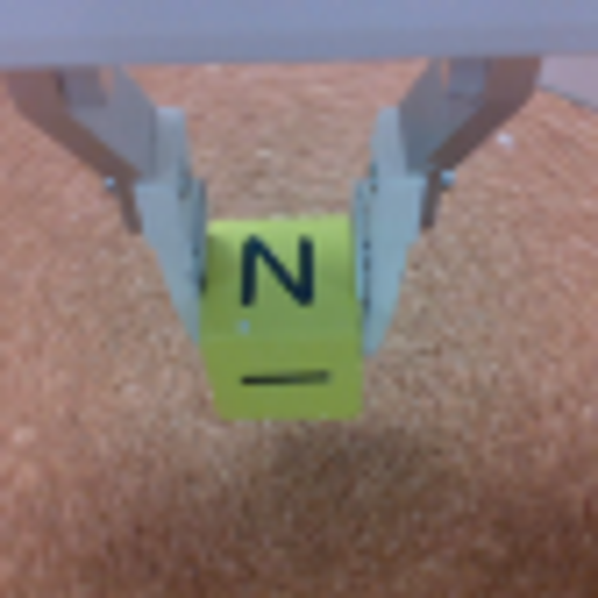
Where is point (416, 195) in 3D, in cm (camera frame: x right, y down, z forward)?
(2.2, -2.1, 14.7)

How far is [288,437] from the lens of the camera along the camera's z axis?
241 millimetres

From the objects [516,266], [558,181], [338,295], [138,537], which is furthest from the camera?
[558,181]

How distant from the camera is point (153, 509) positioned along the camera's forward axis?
229 millimetres

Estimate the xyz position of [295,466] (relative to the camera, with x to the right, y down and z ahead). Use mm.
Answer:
(-3, 52, 236)

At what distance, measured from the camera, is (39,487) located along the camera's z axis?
0.765 ft

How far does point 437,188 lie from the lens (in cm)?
14.7

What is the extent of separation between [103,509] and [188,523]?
0.087 ft

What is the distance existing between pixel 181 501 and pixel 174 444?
0.019 m

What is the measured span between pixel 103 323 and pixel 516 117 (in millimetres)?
193

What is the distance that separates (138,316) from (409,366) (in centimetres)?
9.8

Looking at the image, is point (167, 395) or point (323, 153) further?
point (323, 153)

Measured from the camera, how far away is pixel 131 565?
21.9 centimetres

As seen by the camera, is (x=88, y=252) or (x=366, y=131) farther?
(x=366, y=131)

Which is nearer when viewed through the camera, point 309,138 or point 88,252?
point 88,252

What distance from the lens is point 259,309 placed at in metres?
0.165

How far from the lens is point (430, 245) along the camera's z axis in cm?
28.6

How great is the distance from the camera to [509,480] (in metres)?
0.233

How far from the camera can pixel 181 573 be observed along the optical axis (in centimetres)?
21.8

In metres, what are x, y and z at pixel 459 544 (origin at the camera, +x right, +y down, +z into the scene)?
(0.045, 0.072, 0.222)

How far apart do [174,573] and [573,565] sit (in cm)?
11.5

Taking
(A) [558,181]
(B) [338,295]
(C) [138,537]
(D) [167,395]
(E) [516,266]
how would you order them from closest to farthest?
1. (B) [338,295]
2. (C) [138,537]
3. (D) [167,395]
4. (E) [516,266]
5. (A) [558,181]

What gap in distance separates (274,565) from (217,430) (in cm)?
4.7
